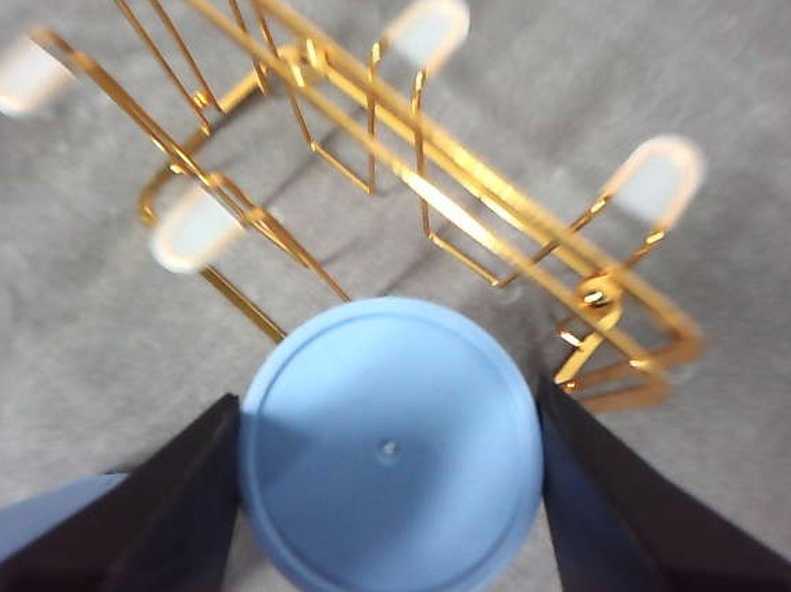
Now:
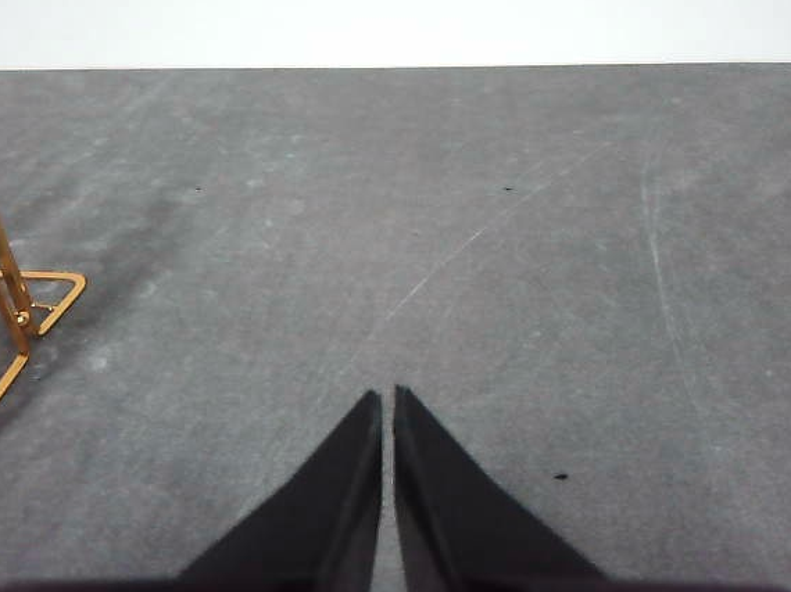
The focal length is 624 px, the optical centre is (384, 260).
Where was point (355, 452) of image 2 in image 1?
on the gripper
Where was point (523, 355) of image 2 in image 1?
out of view
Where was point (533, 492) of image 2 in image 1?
out of view
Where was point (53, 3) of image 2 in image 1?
out of view
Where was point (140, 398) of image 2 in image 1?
out of view
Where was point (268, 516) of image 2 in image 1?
on the gripper
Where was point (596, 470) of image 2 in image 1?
out of view
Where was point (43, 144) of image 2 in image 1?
out of view
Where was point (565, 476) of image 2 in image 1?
out of view
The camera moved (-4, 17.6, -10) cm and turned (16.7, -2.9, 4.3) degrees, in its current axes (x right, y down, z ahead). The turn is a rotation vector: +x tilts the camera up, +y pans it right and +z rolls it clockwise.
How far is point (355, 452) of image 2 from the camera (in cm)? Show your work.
Match in image 1: it moves with the camera, so can't triangulate
Depth ≈ 9.4 cm
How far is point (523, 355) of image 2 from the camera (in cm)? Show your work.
Match in image 1: out of view, so can't triangulate
Depth ≈ 31.3 cm
